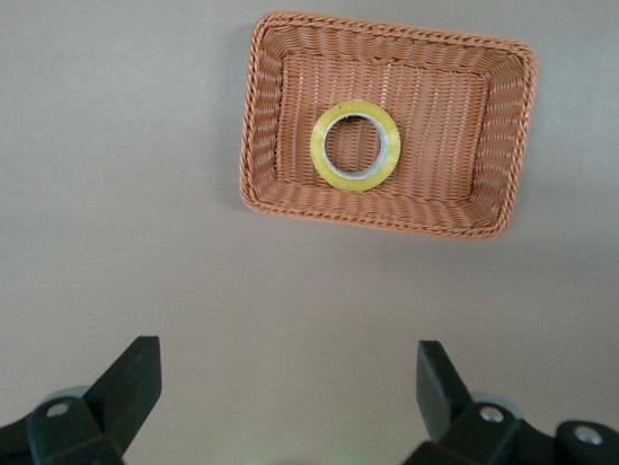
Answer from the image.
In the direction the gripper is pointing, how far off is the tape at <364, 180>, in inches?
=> The tape at <364, 180>: 16.5 in.
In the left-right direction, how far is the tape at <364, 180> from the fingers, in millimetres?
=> That's 72 mm right.
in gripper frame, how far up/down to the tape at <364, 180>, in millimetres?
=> The gripper should go 51 mm up.
